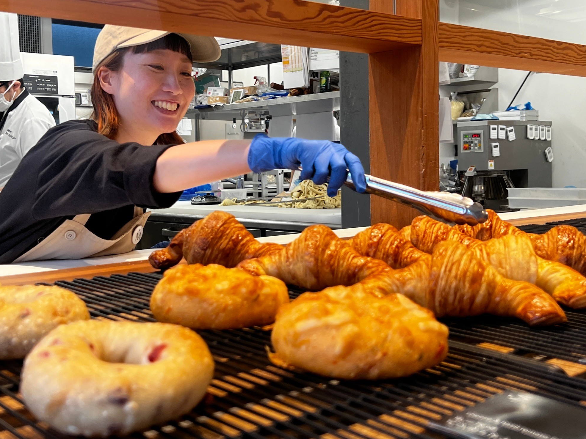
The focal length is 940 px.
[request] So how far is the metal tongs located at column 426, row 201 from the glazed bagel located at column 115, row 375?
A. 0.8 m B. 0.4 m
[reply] B. 0.4 m
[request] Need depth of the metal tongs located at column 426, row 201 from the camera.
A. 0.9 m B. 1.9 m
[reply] A. 0.9 m
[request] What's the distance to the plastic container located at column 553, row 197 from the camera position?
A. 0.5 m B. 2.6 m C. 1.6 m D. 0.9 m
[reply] B. 2.6 m
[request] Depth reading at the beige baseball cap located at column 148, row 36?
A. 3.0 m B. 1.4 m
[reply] B. 1.4 m
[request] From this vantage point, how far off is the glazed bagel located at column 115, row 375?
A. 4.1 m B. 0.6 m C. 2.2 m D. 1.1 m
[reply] B. 0.6 m
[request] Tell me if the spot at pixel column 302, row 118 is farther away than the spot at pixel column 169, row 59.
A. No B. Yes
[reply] B. Yes
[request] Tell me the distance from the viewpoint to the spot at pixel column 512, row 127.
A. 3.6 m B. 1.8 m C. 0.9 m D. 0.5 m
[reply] A. 3.6 m
